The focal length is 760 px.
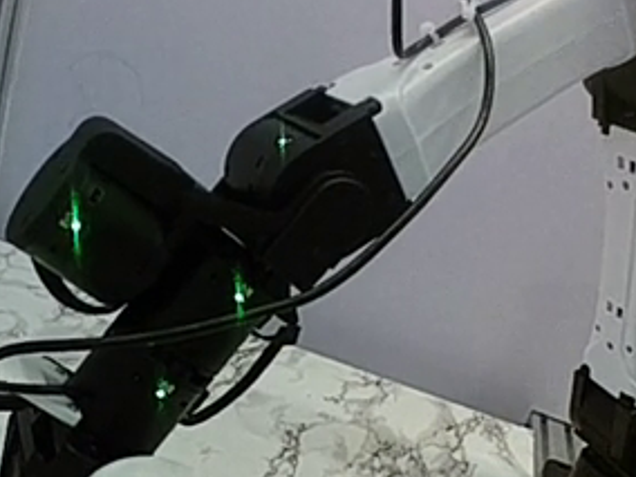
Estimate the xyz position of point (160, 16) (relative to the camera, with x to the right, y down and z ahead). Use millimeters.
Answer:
(-173, -254, 822)

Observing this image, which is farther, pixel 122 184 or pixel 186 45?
pixel 186 45

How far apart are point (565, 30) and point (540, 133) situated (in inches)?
15.07

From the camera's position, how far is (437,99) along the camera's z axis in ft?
1.146

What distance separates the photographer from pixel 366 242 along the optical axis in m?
0.340

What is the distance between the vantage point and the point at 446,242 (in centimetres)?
78.4

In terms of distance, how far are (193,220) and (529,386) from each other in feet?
1.866

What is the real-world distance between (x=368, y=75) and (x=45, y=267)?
18.1cm

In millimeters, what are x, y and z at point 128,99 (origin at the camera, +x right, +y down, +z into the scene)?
(-216, -163, 850)

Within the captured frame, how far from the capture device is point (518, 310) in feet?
2.549

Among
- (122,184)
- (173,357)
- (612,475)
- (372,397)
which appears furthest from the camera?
(372,397)

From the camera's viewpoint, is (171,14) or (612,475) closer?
(612,475)

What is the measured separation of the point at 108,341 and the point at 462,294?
0.519m

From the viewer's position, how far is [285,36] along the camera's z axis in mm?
791

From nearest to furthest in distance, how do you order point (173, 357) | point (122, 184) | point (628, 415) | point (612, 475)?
point (122, 184) < point (173, 357) < point (628, 415) < point (612, 475)

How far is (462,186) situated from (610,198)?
29.8cm

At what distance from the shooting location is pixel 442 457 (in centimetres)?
63.9

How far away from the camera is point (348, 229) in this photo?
0.332 m

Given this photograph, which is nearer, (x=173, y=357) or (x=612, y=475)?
(x=173, y=357)

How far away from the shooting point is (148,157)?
31.6 centimetres

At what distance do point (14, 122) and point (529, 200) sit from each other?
62.2 cm

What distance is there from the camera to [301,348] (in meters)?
0.788

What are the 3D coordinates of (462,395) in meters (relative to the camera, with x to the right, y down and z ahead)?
(0.160, 0.168, 0.809)
